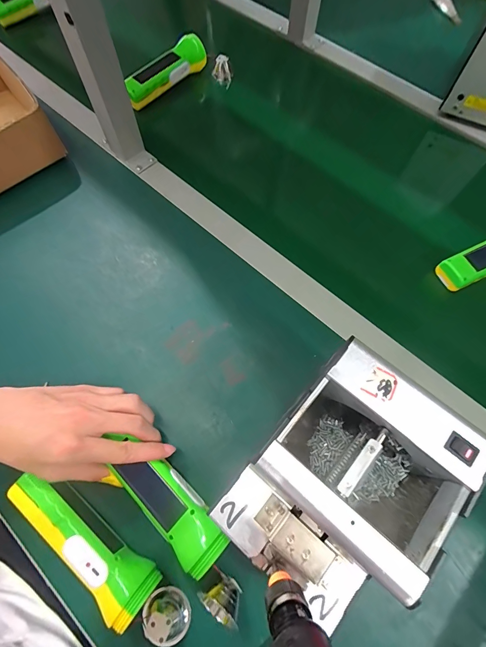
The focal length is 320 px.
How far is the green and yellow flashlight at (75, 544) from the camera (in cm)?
30.7
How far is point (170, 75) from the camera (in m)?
0.52
